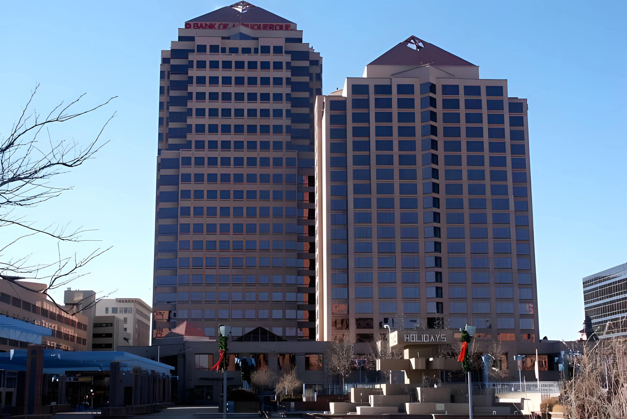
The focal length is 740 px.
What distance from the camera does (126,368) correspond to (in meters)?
69.6

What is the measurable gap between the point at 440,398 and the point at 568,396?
14530mm

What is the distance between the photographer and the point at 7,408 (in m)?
57.8

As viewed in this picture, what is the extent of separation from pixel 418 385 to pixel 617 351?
82.7 ft

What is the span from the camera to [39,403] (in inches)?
2314

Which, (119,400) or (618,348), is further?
(119,400)

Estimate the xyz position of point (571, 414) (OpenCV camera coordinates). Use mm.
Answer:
(10426, 8272, 29812)

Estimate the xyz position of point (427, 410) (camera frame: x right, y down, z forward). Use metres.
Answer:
(7.61, 13.38, 49.12)

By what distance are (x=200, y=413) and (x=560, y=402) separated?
3671 cm

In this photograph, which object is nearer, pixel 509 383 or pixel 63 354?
pixel 63 354

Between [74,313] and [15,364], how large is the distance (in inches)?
2407

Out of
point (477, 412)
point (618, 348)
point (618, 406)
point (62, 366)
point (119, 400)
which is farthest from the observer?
point (62, 366)

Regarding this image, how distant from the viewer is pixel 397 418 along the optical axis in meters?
47.9

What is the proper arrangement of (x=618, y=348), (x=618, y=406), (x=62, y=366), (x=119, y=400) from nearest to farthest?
(x=618, y=406) → (x=618, y=348) → (x=119, y=400) → (x=62, y=366)

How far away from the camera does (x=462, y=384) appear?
59500 millimetres

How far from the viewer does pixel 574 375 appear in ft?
117

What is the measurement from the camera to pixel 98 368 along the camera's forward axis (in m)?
71.2

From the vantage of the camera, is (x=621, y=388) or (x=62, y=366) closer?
(x=621, y=388)

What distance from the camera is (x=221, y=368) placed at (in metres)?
52.2

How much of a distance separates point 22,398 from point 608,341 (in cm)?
5107

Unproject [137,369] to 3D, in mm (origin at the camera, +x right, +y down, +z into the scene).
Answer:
(-16397, 14955, 68938)

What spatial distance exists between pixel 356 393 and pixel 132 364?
27.2 meters

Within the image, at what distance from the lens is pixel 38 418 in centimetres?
5591
